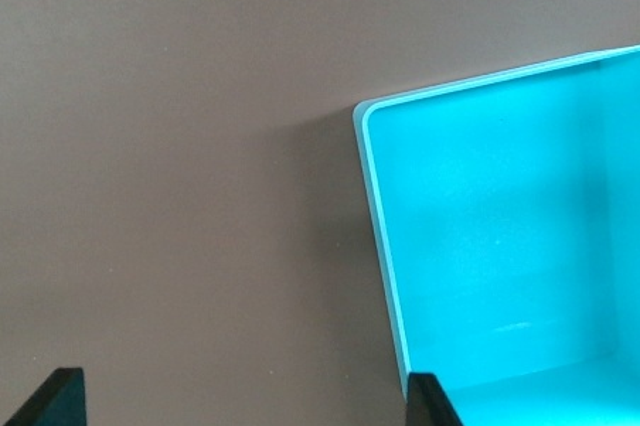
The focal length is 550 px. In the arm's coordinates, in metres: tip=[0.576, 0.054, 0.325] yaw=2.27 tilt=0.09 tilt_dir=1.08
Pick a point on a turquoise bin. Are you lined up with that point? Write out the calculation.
Turquoise bin: pixel (535, 190)
Where the gripper would land: (258, 178)
Gap right in the picture ~ 0.256 m
Gap up in the picture ~ -0.017 m
Picture right, in the arm's axes = (cos(yaw), sin(yaw)) = (cos(2.27), sin(2.27)) = (-0.644, 0.765)
Picture up, in the arm's axes = (-sin(yaw), cos(yaw)) = (-0.765, -0.644)
Move = gap right * picture right + gap up * picture up = 0.256 * (-0.644, 0.765) + (-0.017) * (-0.765, -0.644) = (-0.152, 0.207) m
Goal = tip + move = (0.576, 0.054) + (-0.152, 0.207) = (0.424, 0.261) m
Length of the move = sqrt((-0.152)**2 + 0.207**2) = 0.257 m
Lined up (within 0.02 m)? 0.257 >= 0.02, so no
